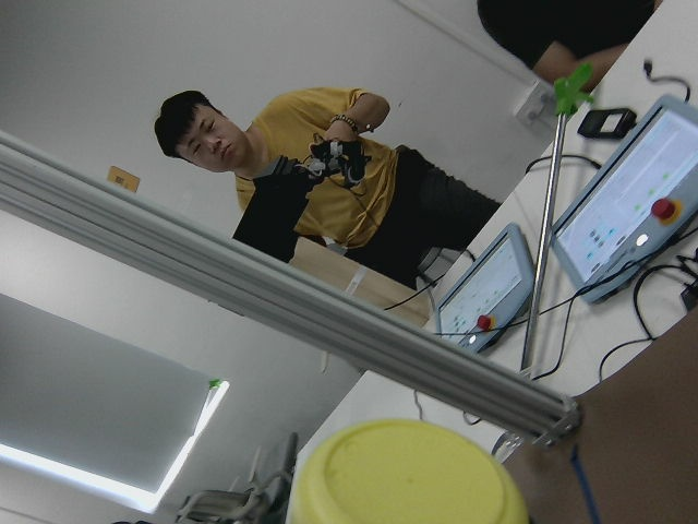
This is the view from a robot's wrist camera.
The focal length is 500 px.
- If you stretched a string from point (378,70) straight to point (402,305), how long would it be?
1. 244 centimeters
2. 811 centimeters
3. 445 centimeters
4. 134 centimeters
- 4.
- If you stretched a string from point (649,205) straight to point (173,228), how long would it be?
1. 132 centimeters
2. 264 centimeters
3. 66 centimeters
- 3.
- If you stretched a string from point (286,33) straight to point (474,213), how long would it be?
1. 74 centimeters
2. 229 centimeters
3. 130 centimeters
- 3.
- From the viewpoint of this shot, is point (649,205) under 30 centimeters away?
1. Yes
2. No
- 2.
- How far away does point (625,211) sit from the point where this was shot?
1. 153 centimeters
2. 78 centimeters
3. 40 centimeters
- 2.
